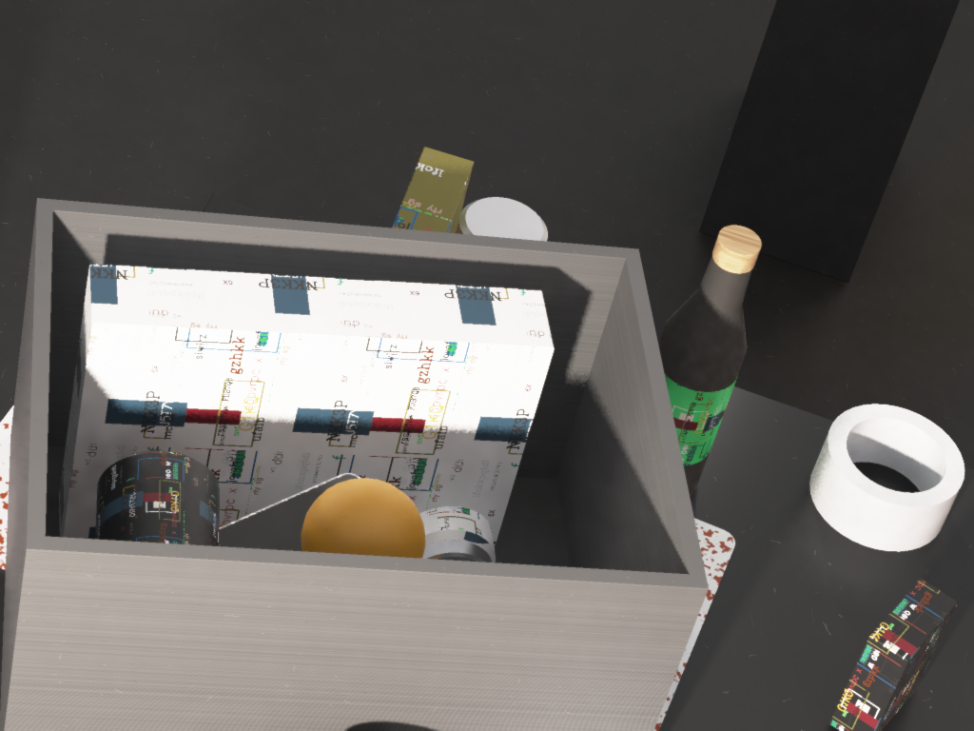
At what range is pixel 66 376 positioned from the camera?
5.986ft

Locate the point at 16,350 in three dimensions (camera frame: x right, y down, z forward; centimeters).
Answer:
(-53.9, -1.7, 308.5)

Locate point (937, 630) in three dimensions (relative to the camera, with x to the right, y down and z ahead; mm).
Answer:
(301, 177, 1800)

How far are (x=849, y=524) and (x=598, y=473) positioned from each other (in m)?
0.235

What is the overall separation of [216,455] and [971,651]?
564 millimetres

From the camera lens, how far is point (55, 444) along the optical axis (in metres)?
1.869

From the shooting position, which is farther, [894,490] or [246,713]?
[894,490]

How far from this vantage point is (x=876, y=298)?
3.460 metres

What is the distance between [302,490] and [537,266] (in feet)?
0.709

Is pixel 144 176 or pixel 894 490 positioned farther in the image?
pixel 144 176

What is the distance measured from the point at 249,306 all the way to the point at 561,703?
12.40 inches

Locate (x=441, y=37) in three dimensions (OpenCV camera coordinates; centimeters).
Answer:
(-6.2, -44.7, 367.5)

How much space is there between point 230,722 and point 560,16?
2253 millimetres

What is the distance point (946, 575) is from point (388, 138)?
166.4 cm

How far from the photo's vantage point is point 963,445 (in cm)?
329.1

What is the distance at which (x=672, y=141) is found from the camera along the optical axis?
11.851 feet

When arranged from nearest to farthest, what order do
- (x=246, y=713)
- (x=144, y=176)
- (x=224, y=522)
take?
(x=246, y=713)
(x=224, y=522)
(x=144, y=176)

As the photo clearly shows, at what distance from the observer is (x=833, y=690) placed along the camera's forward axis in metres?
1.859

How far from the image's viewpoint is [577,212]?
3.464 meters

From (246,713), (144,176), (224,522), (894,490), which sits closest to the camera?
(246,713)

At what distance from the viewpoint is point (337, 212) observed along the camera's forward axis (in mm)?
3370

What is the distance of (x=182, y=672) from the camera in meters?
1.603

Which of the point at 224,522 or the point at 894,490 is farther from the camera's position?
the point at 894,490
